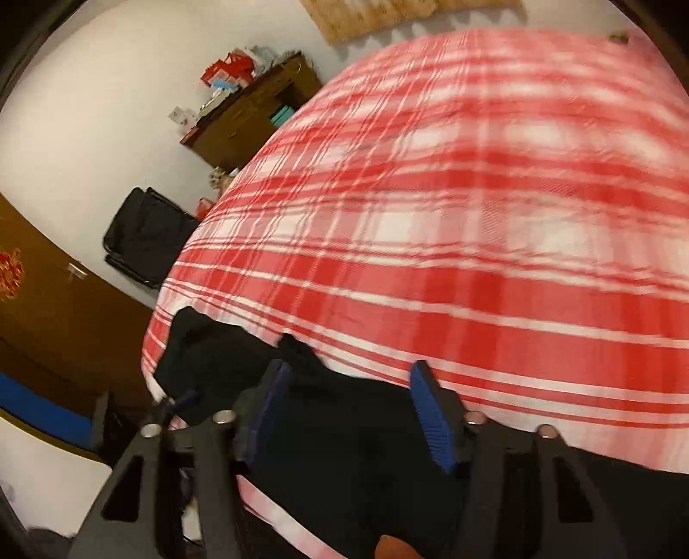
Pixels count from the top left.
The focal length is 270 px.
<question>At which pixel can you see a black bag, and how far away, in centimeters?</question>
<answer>(142, 237), 139.4 cm</answer>
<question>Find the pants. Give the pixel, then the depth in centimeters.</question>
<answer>(353, 447), 18.0 cm</answer>
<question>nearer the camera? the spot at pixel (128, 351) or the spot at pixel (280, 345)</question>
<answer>spot at pixel (280, 345)</answer>
